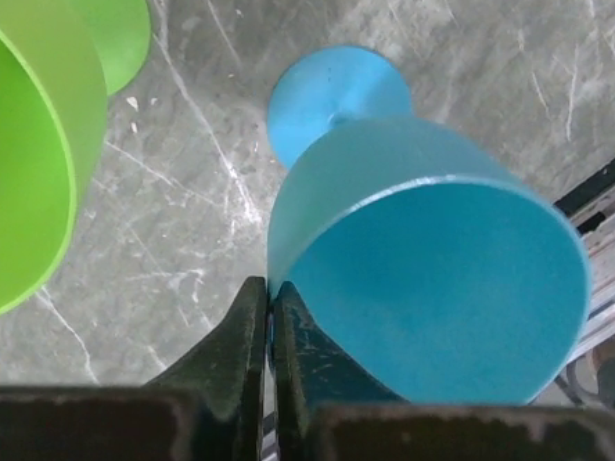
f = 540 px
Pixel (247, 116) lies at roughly 0.27 m from the camera.
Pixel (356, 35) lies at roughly 0.26 m from the camera.
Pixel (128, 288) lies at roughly 0.32 m from the camera.
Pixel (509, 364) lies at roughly 0.16 m from the camera.
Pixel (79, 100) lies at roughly 0.11 m from the camera.
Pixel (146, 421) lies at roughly 0.04 m from the camera.
